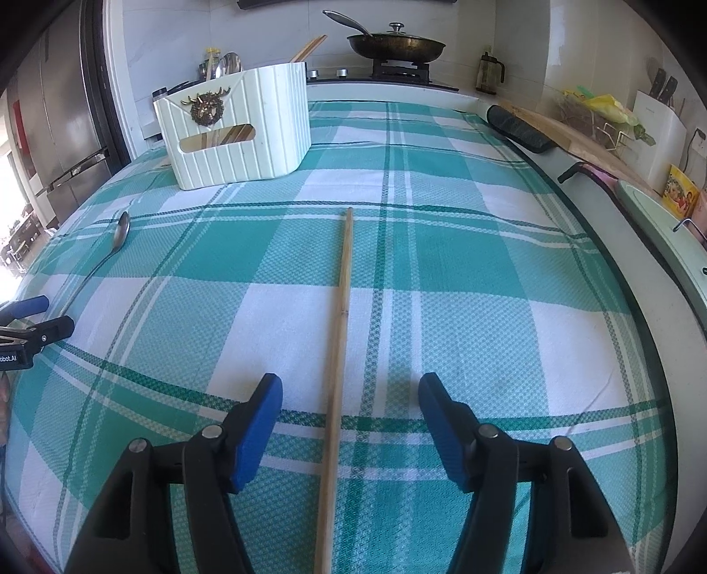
Measure how much further back the brass deer-head badge seen at 207,109 is relative to the thin bamboo chopstick seen at 340,335. Answer in m. A rough figure will do.
0.05 m
Give me the range from the camera to pixel 520,485. Answer in m. A rough figure will do.
0.08 m
Less than 0.2 m from the camera: is that where pixel 503,129 is? Answer yes or no.
No
